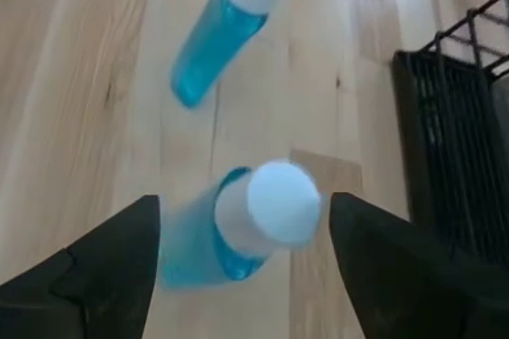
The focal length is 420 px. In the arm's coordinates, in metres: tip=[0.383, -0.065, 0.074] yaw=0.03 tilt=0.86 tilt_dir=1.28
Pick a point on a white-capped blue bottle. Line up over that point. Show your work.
White-capped blue bottle: pixel (242, 231)
Going straight down, the gripper lands at: (250, 202)
Offset right in the image ≈ -0.002 m
Offset up in the image ≈ -0.008 m
Image right, in the arm's axes = (cos(yaw), sin(yaw)) = (cos(0.03), sin(0.03)) = (1.000, 0.030)
Image up, in the arm's axes = (-sin(yaw), cos(yaw)) = (-0.030, 1.000)
Move = offset right × image right + offset up × image up = -0.002 × (1.000, 0.030) + (-0.008) × (-0.030, 1.000) = (-0.002, -0.008) m
Target = tip + move = (0.383, -0.065) + (-0.002, -0.008) = (0.381, -0.073) m
Length of the move = √((-0.002)² + (-0.008)²) = 0.008 m
Lined up already (within 0.02 m)? 0.008 < 0.02, so yes
